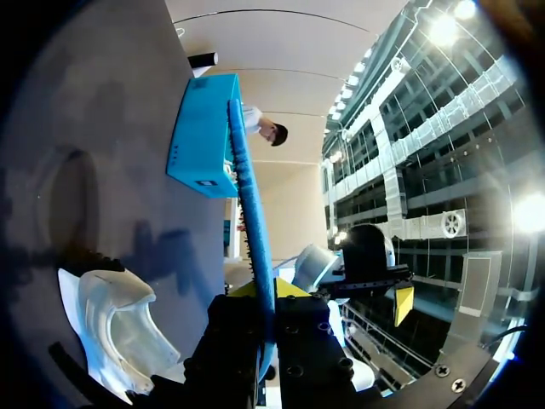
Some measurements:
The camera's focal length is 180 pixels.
**Question:** I'm trying to figure out if the spot at (296, 151) or the spot at (385, 323) is closer to the camera. Which? Reply in plain English.
**Answer:** The closer one is the spot at (296, 151).

**Question:** Depth of the spot at (192, 273) from the viewer (meters)? Roughly is fine. Reply in plain English.
**Answer:** About 0.5 m.

**Question:** Between the spot at (276, 242) and the spot at (350, 100), how far is it (meters)? Roughly is fine. Reply in plain English.
**Answer:** Roughly 5.8 m.

**Question:** Length of the straight line joining the spot at (192, 273) and the spot at (300, 180) (meters)? Roughly is fine. Reply in plain English.
**Answer:** approx 2.5 m

**Question:** Need depth of the spot at (350, 100) from the camera. Measure in meters. Roughly is fine. Reply in plain English.
**Answer:** Depth: 5.2 m.

